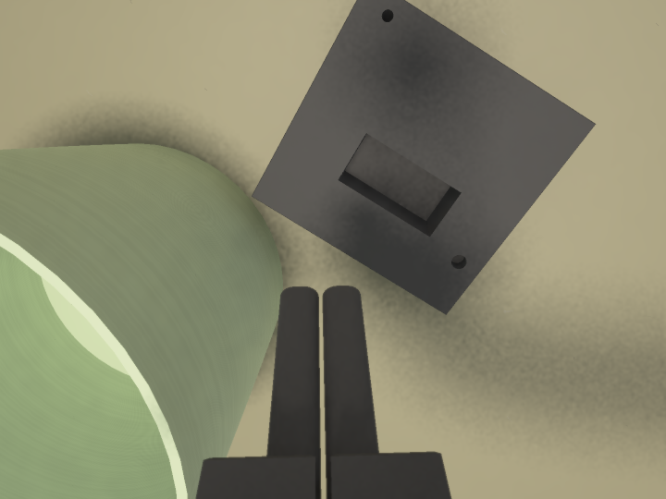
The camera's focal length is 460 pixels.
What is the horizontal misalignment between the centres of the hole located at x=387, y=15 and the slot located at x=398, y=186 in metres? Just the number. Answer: 0.085
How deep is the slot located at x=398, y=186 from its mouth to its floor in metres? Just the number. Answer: 0.036
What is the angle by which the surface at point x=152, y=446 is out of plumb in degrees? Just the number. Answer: 4
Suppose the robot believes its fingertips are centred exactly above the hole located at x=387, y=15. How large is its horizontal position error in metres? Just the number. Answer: 0.097
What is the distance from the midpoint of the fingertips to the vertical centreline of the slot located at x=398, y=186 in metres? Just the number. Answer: 0.026
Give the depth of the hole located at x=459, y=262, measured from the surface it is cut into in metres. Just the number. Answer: 0.010
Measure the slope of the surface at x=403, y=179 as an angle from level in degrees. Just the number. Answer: 0
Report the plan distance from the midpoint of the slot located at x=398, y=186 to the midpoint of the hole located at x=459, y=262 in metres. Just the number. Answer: 0.055
